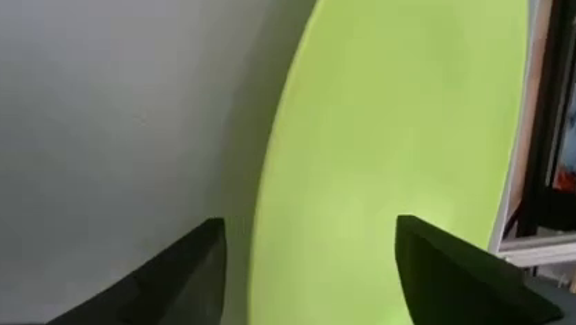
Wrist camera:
- the surface at x=42, y=239 depth from viewpoint: 86 mm
- the surface at x=178, y=267 observed depth: 77 mm
- the surface at x=3, y=126 to the surface at x=61, y=246 straight line: 27 mm
- farther from viewpoint the surface at x=205, y=187 vs the surface at x=61, y=246: The surface at x=205, y=187
